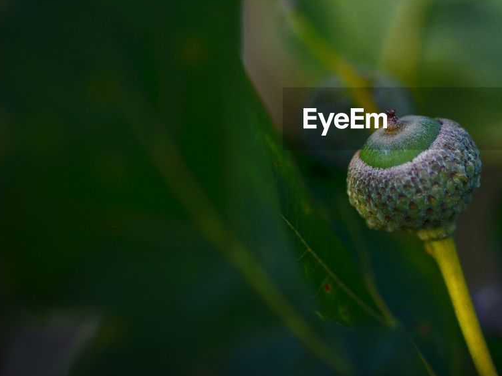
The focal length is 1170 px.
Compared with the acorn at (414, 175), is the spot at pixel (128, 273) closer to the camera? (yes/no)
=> no
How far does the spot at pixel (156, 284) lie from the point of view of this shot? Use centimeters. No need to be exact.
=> Its depth is about 15 centimeters.
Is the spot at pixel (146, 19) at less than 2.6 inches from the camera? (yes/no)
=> no
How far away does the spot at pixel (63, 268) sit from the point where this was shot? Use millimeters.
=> Roughly 144 millimeters from the viewpoint.
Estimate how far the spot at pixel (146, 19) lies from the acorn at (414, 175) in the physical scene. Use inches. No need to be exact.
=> Approximately 2 inches.
